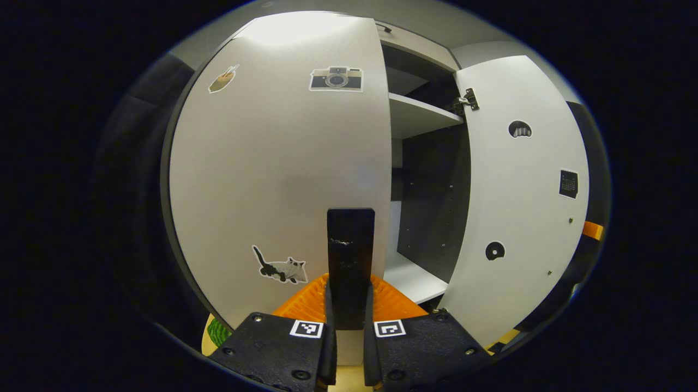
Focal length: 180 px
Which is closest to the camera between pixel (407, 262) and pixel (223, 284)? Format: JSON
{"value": "pixel (223, 284)"}
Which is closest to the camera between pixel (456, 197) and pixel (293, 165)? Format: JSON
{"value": "pixel (293, 165)"}
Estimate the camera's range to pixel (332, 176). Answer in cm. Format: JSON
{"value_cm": 17.2}
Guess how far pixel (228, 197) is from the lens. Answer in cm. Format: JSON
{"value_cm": 14.9}
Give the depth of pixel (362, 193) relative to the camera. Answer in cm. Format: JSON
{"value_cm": 18.0}
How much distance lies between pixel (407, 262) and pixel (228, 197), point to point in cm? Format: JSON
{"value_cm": 49.4}
